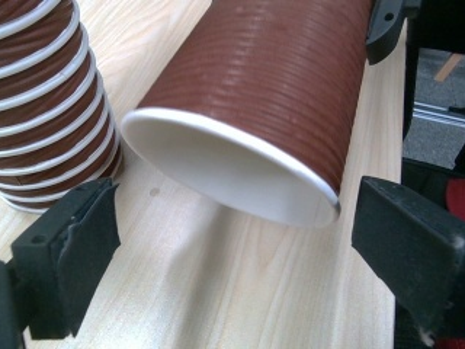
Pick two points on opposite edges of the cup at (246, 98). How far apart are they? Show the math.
True size: about 6.6 cm
Opposite edges: (154, 83), (354, 117)
Size in pixels = sqrt((354 - 154)^2 + (117 - 83)^2) = 203 px
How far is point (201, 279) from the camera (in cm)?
17.4
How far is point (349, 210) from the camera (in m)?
0.199
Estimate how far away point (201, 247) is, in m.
0.185
